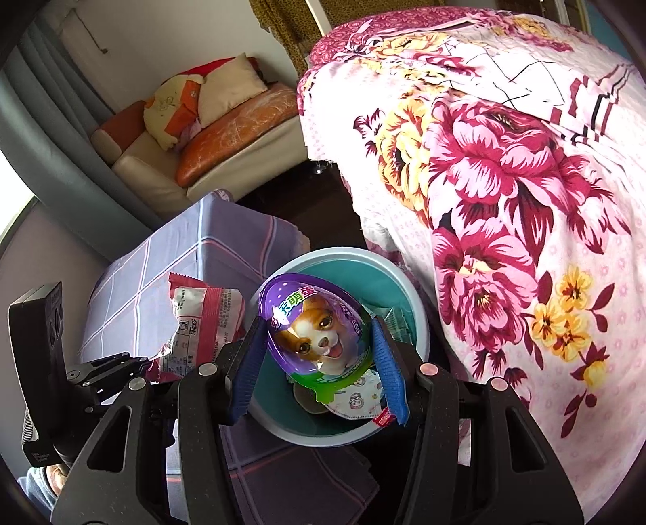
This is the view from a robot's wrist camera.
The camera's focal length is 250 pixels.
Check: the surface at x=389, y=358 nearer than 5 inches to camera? yes
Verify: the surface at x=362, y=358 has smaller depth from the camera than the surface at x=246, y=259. yes
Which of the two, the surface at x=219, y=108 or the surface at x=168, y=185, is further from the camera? the surface at x=219, y=108
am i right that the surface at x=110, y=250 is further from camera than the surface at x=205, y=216 yes
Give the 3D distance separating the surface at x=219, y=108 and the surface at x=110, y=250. 35.6 inches
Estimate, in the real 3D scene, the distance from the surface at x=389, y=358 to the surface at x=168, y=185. 44.7 inches
